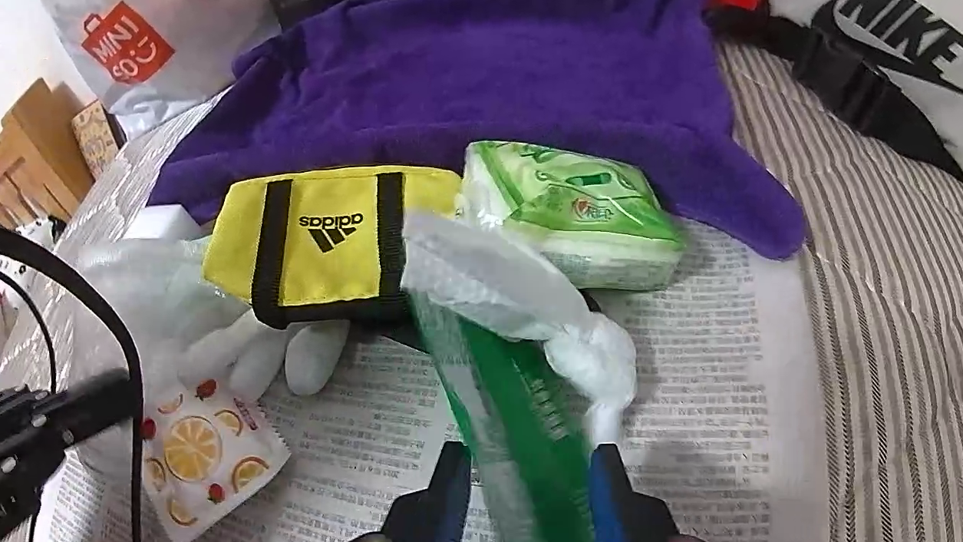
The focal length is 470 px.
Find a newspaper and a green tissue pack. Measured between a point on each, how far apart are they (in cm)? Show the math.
Newspaper: at (704, 368), depth ≈ 15.5 cm
Green tissue pack: at (582, 206), depth ≈ 15.6 cm
Gap across the image ≈ 6.9 cm
Depth gap = 15.6 − 15.5 = 0.1 cm
Straight-line distance = √(gap across the image² + depth gap²) = √(6.9² + 0.1²) = 6.9 cm
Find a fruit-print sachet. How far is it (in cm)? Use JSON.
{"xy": [198, 459], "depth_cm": 14.1}
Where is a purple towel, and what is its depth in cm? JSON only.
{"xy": [483, 74], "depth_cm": 26.6}
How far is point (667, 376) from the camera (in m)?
0.156
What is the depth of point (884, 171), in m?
0.204
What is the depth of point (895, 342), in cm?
15.3
